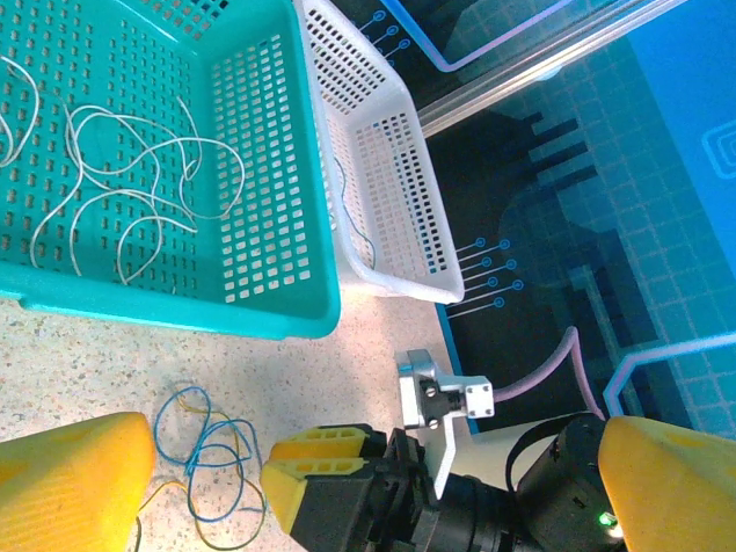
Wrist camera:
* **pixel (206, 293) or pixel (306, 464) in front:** pixel (306, 464)
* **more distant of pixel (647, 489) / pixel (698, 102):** pixel (698, 102)
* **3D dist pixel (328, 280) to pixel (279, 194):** 9.1 cm
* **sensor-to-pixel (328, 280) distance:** 33.4 cm
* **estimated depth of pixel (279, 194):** 37.1 cm
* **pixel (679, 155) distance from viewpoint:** 64.6 cm
